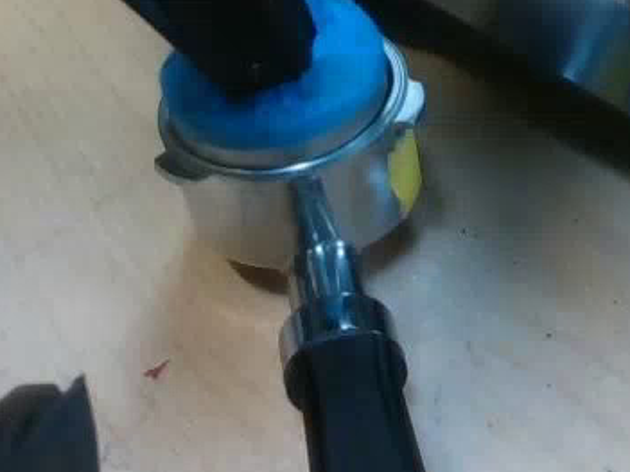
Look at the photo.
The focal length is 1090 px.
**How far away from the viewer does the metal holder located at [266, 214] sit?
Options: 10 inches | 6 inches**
10 inches

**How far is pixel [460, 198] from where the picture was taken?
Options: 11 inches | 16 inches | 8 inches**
11 inches

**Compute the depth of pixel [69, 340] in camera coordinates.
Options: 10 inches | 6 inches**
10 inches

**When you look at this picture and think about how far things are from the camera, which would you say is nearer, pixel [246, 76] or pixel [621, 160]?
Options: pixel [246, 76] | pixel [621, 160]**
pixel [246, 76]

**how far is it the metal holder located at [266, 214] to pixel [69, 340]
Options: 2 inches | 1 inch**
2 inches

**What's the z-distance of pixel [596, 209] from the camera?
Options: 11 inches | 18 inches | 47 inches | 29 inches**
11 inches

